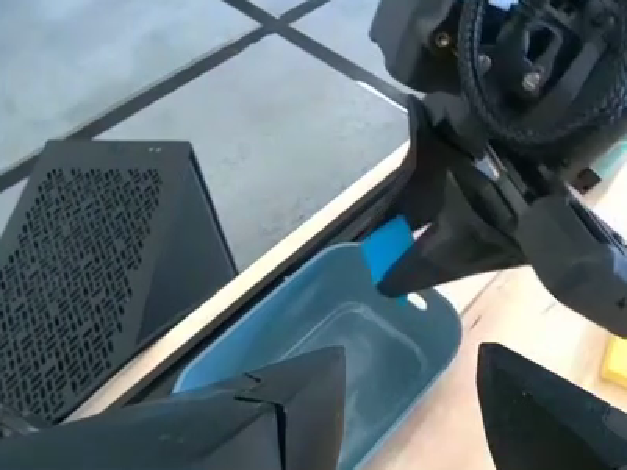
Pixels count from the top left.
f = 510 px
camera depth of the blue bin at <324, 308> = 346 mm.
the blue bin at <324, 308> side relative to gripper (left/right) = Left.
